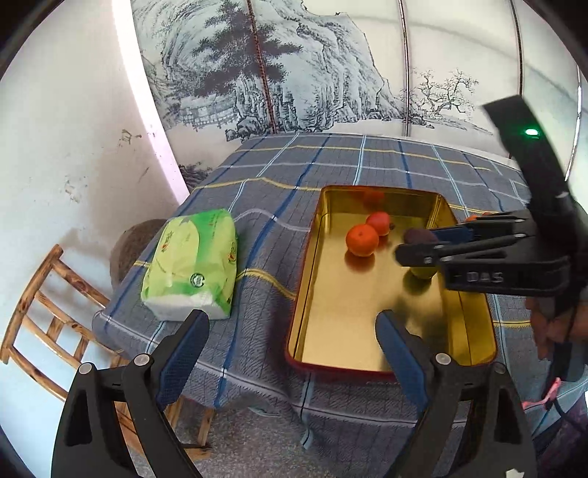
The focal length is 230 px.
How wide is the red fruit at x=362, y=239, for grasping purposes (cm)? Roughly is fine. 4 cm
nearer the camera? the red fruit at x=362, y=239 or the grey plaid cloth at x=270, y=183 the red fruit
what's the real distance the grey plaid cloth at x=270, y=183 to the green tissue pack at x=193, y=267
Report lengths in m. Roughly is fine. 0.25 m
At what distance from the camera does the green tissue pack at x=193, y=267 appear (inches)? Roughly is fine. 9 in
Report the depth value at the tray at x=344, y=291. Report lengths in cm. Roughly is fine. 24 cm
